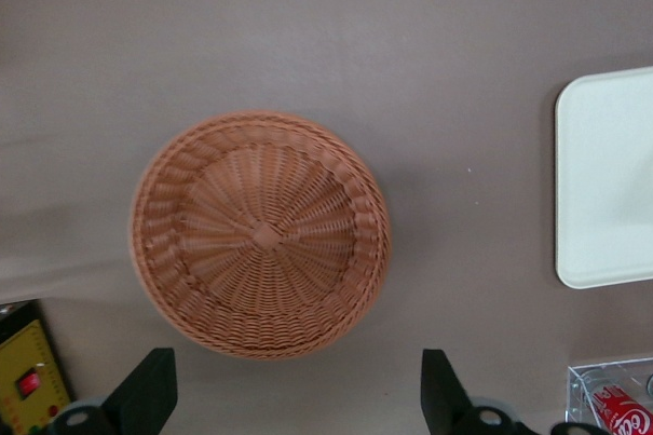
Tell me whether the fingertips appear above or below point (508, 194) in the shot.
Below
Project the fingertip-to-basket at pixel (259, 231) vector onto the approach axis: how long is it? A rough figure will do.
About 35 centimeters
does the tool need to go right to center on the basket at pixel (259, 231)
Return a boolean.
False
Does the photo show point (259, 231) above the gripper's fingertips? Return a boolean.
True
